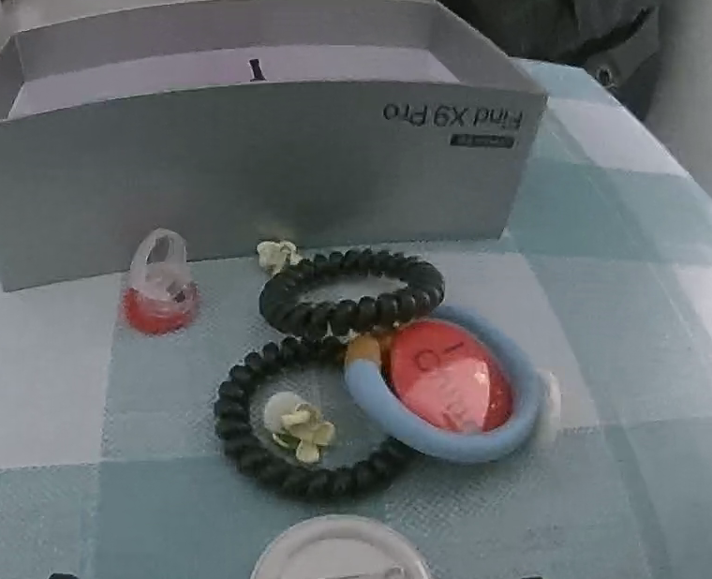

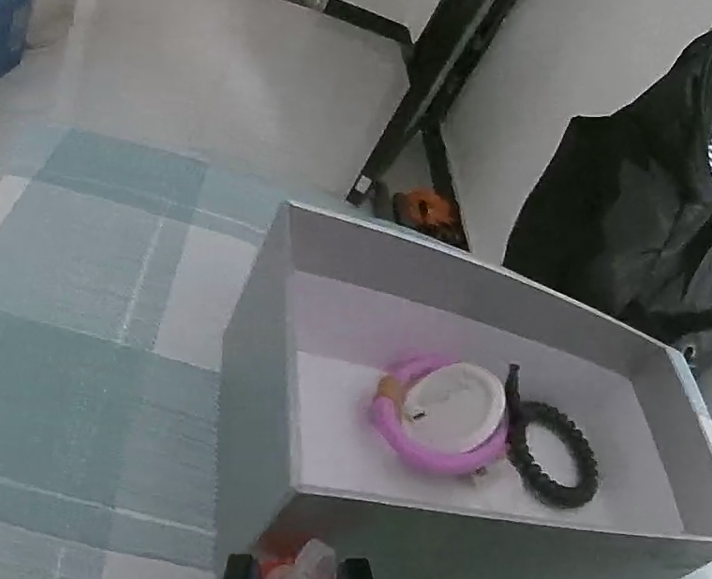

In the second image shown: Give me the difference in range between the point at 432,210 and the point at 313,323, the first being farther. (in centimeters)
93.9 cm.
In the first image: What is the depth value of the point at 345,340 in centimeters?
14.9 cm.
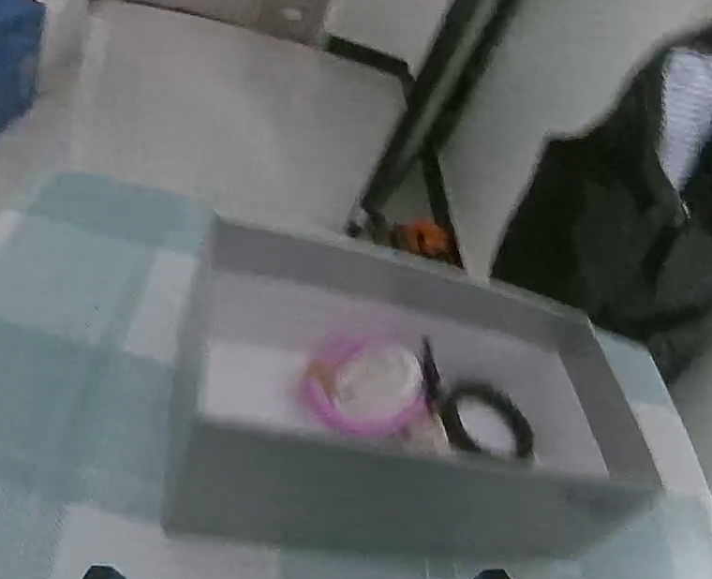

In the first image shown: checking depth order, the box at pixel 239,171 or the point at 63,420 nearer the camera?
The point at 63,420.
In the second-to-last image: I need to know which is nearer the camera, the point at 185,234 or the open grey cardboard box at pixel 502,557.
The open grey cardboard box at pixel 502,557.
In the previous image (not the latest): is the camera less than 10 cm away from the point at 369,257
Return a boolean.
False
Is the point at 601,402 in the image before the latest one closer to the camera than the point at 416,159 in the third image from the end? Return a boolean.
False
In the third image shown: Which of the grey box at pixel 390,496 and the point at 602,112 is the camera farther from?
The point at 602,112.
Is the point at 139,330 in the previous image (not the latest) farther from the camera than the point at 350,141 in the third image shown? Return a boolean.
False
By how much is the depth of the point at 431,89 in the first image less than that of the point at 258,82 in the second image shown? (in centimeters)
124.2 cm.
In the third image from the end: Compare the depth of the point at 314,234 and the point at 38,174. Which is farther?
The point at 314,234.
